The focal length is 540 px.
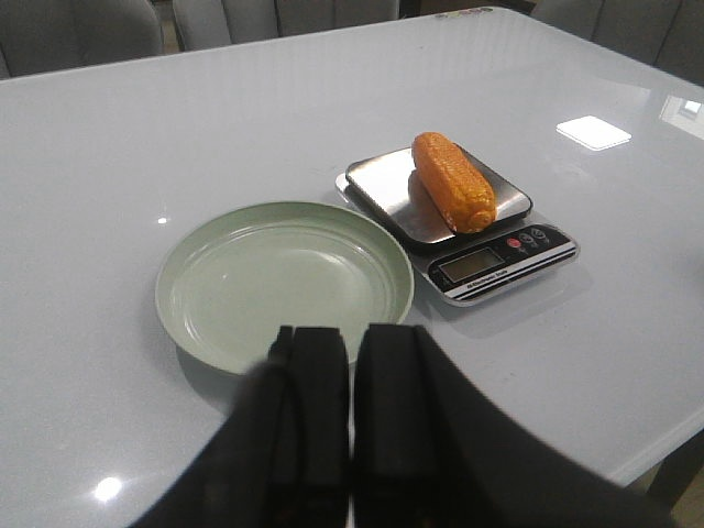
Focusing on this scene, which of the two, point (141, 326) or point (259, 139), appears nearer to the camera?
point (141, 326)

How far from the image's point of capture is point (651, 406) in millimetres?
377

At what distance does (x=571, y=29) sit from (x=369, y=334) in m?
1.158

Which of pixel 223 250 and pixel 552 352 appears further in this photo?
pixel 223 250

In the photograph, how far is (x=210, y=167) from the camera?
59.5 centimetres

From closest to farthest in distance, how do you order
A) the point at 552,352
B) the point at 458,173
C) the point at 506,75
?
the point at 552,352, the point at 458,173, the point at 506,75

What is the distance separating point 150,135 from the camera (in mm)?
643

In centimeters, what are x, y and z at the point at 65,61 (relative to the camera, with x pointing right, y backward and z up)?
(-53.7, -101.6, 33.3)

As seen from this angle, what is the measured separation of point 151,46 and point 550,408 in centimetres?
93.9

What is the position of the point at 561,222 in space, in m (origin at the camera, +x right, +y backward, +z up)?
(0.208, -0.541, 0.017)

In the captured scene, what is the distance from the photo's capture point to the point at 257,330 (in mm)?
402

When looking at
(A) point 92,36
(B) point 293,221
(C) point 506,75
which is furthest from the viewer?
(A) point 92,36

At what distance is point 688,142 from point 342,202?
460 millimetres

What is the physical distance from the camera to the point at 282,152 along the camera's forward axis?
626mm

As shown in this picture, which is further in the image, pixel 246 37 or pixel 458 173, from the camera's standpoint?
pixel 246 37

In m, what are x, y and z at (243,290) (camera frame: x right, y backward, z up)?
(-0.088, -0.434, -0.041)

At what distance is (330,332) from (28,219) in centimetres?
50.4

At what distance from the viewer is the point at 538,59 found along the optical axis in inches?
34.86

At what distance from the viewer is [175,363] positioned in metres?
0.385

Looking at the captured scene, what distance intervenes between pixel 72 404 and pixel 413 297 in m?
0.258

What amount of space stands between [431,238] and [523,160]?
24.5cm

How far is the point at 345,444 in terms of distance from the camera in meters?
0.081

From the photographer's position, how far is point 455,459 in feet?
0.235
